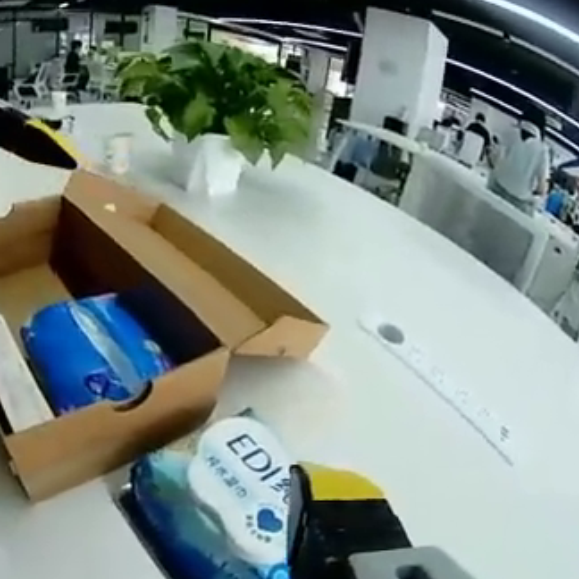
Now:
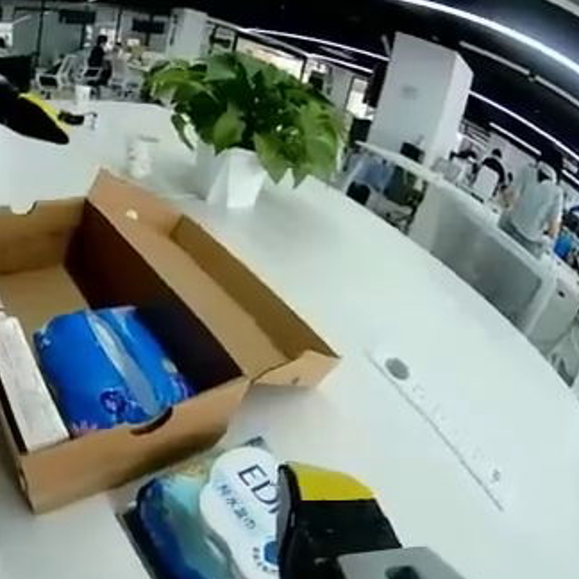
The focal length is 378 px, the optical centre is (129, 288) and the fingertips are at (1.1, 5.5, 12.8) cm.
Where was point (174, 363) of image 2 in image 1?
[156, 342]
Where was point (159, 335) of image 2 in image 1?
[140, 317]
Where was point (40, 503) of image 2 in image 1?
[35, 489]
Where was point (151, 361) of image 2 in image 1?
[133, 343]
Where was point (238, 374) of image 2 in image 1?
[218, 345]
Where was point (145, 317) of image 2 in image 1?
[126, 302]
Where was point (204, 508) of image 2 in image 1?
[193, 480]
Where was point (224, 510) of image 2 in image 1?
[213, 480]
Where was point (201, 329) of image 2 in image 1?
[181, 308]
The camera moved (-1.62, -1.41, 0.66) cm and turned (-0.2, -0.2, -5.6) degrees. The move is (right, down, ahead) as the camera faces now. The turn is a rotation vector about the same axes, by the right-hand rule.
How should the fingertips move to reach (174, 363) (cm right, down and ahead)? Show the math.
In image 1: (156, 342)
Lens distortion: small
Without the rotation = (156, 342) rotated by (0.2, 0.2, 5.6) degrees = (152, 343)
Shift in x = 152 − 174 = -22 px
Pixels from centre = 152 − 129 = 23 px
Depth = (focal length × move right − pixels from centre × move ahead) / shift = (378 × (-1.62) − 23 × 0.66) / (-22) = (-612.36 − 15.18) / (-22) = -627.54 / (-22) = 28.5 cm
Right of the camera = (x − centre x) × depth / focal length = (174 − 129) × 28.5 / 378 = 3.4 cm
Down from the camera = (y − centre y) × depth / focal length = (363 − 288) × 28.5 / 378 = 5.7 cm
From the fingertips = (right, down, depth) − fingertips = (3.4, 5.7, 28.5) − (1.1, 5.5, 12.8) = (2.3, 0.2, 15.7) cm
Between the fingers? no
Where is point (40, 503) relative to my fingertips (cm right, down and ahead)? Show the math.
In image 1: (35, 489)
Lens distortion: too large to triangulate
Estimated depth ≈ 20.8 cm
Right of the camera ≈ -5.7 cm
Down from the camera ≈ 13.7 cm
From the fingertips = (right, down, depth) − fingertips = (-5.7, 13.7, 20.8) − (1.1, 5.5, 12.8) = (-6.8, 8.2, 8.0) cm
Between the fingers? no
